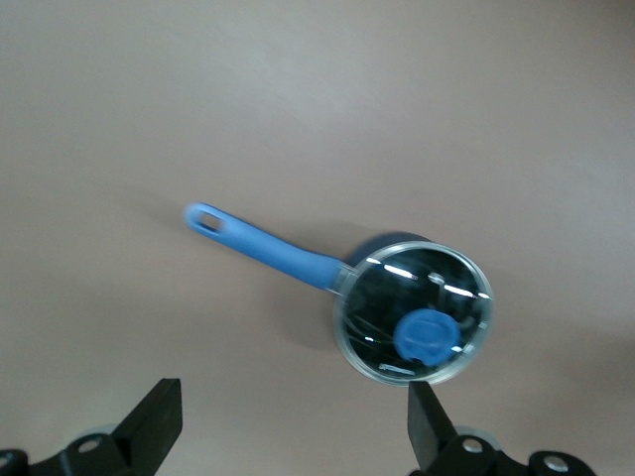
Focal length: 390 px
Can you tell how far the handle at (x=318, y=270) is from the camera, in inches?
16.1 inches

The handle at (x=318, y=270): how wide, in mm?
29 millimeters

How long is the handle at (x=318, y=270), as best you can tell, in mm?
168 millimeters

